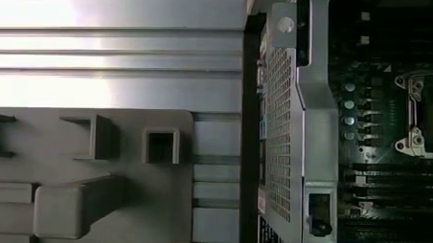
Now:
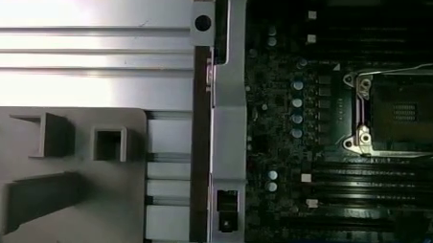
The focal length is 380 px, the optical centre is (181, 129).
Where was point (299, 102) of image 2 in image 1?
[351, 104]
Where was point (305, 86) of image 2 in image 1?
[356, 88]
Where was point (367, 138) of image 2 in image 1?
[420, 140]
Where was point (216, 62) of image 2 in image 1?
[299, 64]
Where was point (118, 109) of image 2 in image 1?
[165, 111]
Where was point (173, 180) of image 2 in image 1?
[220, 182]
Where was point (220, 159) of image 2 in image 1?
[312, 162]
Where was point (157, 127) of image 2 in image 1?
[203, 129]
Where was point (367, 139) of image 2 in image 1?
[420, 141]
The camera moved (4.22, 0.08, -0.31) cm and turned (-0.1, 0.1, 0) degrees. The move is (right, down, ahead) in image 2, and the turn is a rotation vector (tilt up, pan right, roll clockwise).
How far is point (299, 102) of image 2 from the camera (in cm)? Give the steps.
In image 1: (351, 104)
Lens distortion: small
Without the rotation = (351, 104) rotated by (0.1, -0.1, 0) degrees = (350, 103)
Shift in x = 350 − 299 = 51 px
Pixels from centre = 350 − 181 = 169 px
Depth = (focal length × move right − pixels from centre × move ahead) ÷ shift = (380 × 4.22 − 169 × (-0.31)) ÷ 51 = (1603.6 − (-52.39)) ÷ 51 = 1655.99 ÷ 51 = 32.5 cm
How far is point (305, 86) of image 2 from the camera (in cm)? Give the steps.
In image 1: (356, 88)
Lens distortion: small
Without the rotation = (356, 88) rotated by (0.1, -0.1, 0) degrees = (355, 87)
Shift in x = 355 − 305 = 50 px
Pixels from centre = 355 − 181 = 174 px
Depth = (focal length × move right − pixels from centre × move ahead) ÷ shift = (380 × 4.22 − 174 × (-0.31)) ÷ 50 = (1603.6 − (-53.94)) ÷ 50 = 1657.54 ÷ 50 = 33.2 cm
